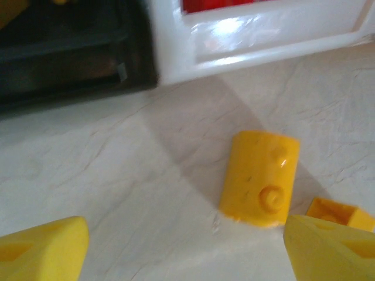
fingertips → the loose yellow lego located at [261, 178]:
1.8 inches
